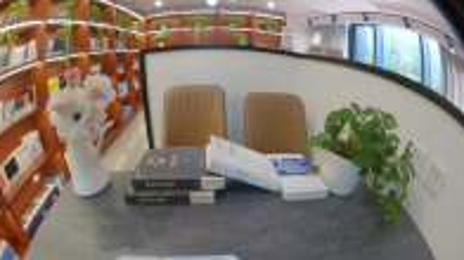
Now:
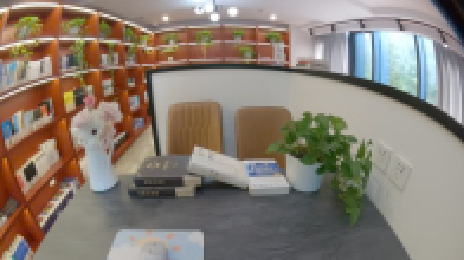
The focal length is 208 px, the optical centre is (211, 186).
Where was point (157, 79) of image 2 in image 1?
[152, 60]
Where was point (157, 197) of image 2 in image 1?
[164, 204]
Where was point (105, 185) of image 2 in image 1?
[93, 188]
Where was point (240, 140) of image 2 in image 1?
[248, 129]
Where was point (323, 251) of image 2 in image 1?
out of view
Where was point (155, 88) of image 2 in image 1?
[149, 70]
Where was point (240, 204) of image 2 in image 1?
[275, 213]
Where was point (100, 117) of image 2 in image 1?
[85, 96]
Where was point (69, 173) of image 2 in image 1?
[54, 167]
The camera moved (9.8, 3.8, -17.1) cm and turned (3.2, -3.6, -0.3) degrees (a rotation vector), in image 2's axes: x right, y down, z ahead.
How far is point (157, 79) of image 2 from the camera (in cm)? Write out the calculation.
Same point in image 1: (152, 60)
Lens distortion: too large to triangulate
Estimated depth ≈ 145.6 cm
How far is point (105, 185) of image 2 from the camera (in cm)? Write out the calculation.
Same point in image 1: (93, 188)
Lens distortion: too large to triangulate
Estimated depth ≈ 73.7 cm
